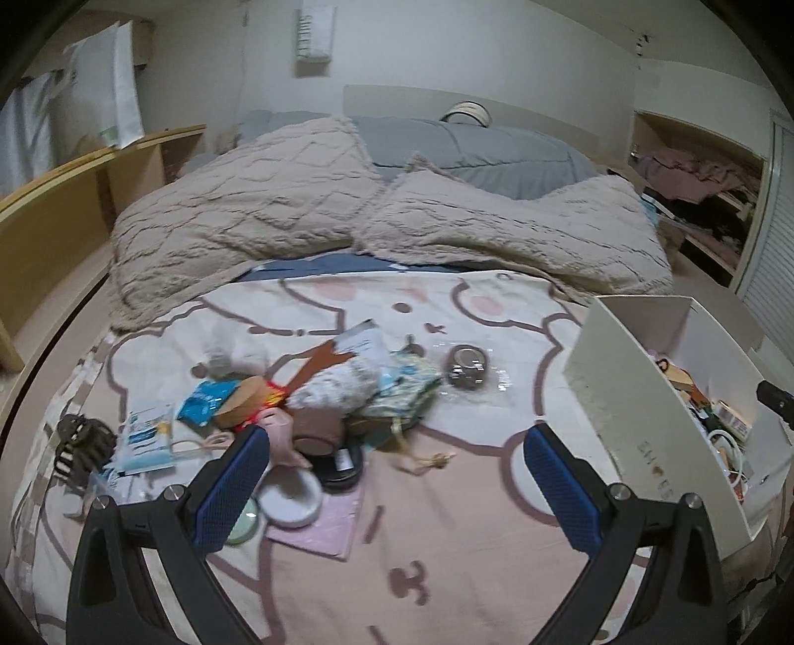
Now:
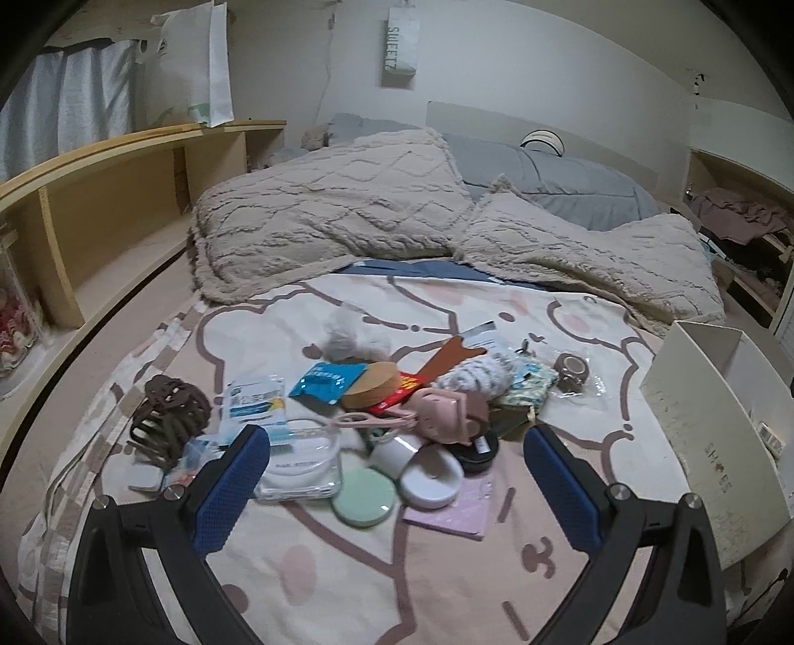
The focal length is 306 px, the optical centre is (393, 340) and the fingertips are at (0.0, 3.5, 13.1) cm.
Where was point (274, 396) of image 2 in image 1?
[161, 421]
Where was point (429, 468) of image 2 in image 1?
[286, 488]
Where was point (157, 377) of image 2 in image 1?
[67, 416]
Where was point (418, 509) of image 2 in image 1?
[281, 528]
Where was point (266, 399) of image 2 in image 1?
[155, 424]
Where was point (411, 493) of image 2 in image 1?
[268, 513]
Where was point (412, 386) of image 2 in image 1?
[276, 401]
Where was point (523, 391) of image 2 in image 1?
[388, 400]
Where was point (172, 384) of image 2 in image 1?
[77, 422]
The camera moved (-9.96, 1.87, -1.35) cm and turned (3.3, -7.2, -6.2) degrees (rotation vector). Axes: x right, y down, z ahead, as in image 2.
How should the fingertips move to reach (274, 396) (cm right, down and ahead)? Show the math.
In image 1: (161, 421)
Lens distortion: too large to triangulate
Estimated depth ~ 27.3 cm
Right of the camera ~ -11.4 cm
Down from the camera ~ 5.3 cm
From the fingertips = (right, down, depth) - fingertips = (-11.4, 5.3, 27.3) - (0.0, 3.5, 13.1) = (-11.4, 1.8, 14.2) cm
Between the fingers? no
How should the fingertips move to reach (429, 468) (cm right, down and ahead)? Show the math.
In image 1: (286, 488)
Lens distortion: too large to triangulate
Estimated depth ~ 22.7 cm
Right of the camera ~ 2.8 cm
Down from the camera ~ 10.2 cm
From the fingertips = (right, down, depth) - fingertips = (2.8, 10.2, 22.7) - (0.0, 3.5, 13.1) = (2.8, 6.7, 9.6) cm
Between the fingers? no
